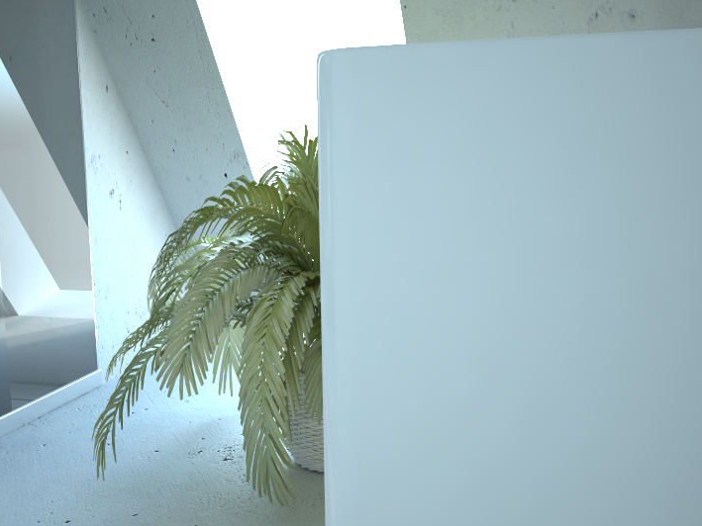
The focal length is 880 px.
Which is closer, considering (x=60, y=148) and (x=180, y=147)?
(x=60, y=148)

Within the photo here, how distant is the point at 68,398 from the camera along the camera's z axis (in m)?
2.90

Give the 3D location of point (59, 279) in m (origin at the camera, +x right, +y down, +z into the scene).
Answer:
(-0.96, 0.05, 2.85)

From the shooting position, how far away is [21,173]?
264 centimetres

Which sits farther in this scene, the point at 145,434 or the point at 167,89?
the point at 167,89

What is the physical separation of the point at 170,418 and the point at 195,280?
34.3 inches

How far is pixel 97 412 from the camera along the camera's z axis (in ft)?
9.16

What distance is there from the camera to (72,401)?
291cm

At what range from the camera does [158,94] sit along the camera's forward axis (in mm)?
3145

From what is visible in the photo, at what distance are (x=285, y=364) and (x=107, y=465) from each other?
73cm

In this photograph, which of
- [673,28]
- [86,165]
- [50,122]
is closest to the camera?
[673,28]

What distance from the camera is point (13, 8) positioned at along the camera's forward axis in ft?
8.50

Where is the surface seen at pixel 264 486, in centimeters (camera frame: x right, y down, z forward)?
(-19, 49, 189)

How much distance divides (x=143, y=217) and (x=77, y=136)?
1.70 ft

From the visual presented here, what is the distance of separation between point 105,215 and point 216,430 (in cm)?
96

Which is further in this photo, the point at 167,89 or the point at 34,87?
the point at 167,89

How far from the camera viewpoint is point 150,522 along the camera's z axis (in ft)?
6.54

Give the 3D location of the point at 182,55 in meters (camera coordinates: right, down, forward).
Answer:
(-0.58, -0.71, 3.00)

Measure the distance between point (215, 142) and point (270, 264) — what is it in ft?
4.02

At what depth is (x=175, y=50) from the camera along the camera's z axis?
2992mm

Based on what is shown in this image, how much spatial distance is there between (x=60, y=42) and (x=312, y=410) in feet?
5.19

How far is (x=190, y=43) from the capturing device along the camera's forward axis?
2.96 metres

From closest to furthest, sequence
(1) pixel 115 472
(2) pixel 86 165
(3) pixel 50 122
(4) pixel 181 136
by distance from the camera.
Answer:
(1) pixel 115 472, (3) pixel 50 122, (2) pixel 86 165, (4) pixel 181 136
